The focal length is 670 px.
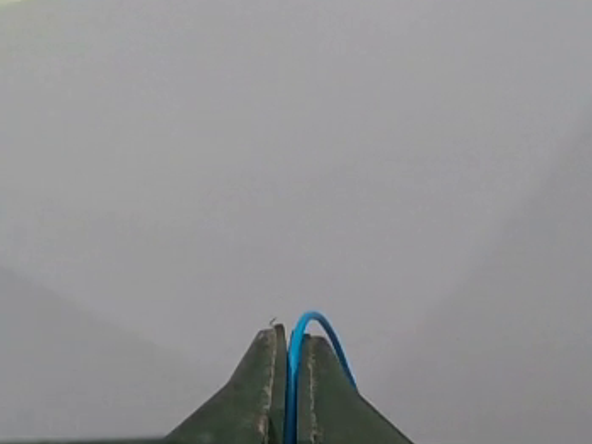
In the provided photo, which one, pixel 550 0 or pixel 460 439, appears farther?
pixel 460 439

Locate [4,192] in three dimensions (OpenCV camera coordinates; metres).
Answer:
(-0.329, -0.033, 0.758)

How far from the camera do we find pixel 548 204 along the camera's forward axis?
0.643 meters

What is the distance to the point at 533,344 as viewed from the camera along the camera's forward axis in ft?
2.207

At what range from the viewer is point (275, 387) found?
0.344ft

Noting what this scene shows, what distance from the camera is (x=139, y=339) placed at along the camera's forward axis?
760 mm

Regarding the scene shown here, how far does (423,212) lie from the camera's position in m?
0.669

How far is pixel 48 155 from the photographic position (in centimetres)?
73.8

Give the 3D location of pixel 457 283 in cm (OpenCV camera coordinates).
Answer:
(16.5, 6.4, 67.6)

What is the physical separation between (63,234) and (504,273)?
48.2 centimetres

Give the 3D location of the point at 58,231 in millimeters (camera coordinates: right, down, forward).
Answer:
(-268, 11, 754)

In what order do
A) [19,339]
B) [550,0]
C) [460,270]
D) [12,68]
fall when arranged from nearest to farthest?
[550,0], [460,270], [12,68], [19,339]

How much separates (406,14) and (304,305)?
31.0 cm

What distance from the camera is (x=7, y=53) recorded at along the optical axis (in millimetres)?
725

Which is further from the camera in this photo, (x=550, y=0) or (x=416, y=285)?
(x=416, y=285)

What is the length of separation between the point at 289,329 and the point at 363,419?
2.087ft

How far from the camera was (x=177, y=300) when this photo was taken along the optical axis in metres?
0.742

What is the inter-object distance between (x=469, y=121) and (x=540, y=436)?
1.124 feet

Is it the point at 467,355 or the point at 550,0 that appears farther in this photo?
the point at 467,355

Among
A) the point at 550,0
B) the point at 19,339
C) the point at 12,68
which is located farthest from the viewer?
the point at 19,339

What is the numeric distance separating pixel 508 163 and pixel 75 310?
50.4cm

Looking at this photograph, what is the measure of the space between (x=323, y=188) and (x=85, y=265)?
0.288 meters

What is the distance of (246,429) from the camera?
0.283 ft
